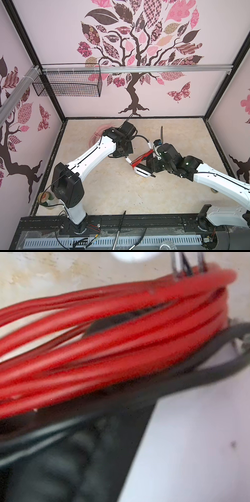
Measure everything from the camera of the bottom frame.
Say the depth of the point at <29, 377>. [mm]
73
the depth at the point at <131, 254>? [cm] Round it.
5
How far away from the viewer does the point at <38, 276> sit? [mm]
290
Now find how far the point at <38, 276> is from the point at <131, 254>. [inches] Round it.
10
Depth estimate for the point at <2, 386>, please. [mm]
74
